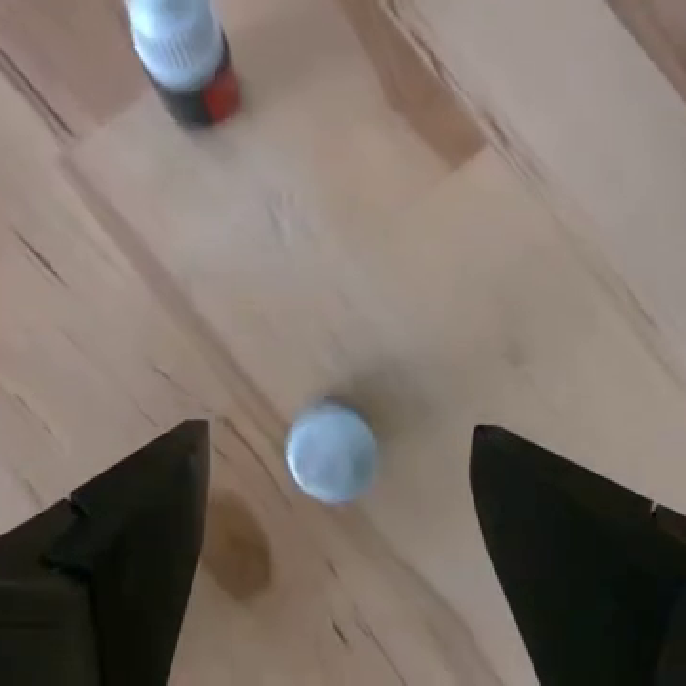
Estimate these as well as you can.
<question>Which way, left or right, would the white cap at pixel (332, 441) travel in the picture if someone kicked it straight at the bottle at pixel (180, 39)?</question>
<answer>Left</answer>
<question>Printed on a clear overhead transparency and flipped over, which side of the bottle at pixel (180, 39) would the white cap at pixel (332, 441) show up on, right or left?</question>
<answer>Left</answer>
